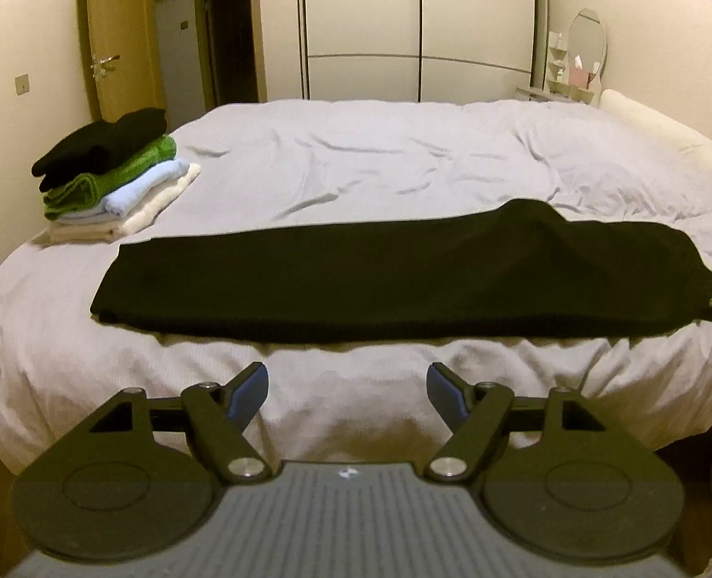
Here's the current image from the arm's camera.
Tell me how far it is between the bed at pixel <354, 152> and the surface at <473, 61>.
A: 72.3 inches
B: 145.3 inches
A
Find the distance between the bed at pixel <354, 152> and the camera.
A: 49.4 inches
B: 30.2 inches
C: 18.5 inches
D: 11.4 inches
B
Find the depth of the surface at <473, 61>.
A: 44.4 inches
B: 73.6 inches
C: 121.9 inches
B
What distance is the surface at <390, 80> from the camera at?
A: 45.4 inches
B: 79.2 inches
C: 138.0 inches
D: 240.5 inches
B
For this image, determine the depth of the surface at <604, 365>.
A: 3.1 inches
B: 1.6 inches
C: 5.7 inches
D: 10.7 inches
D
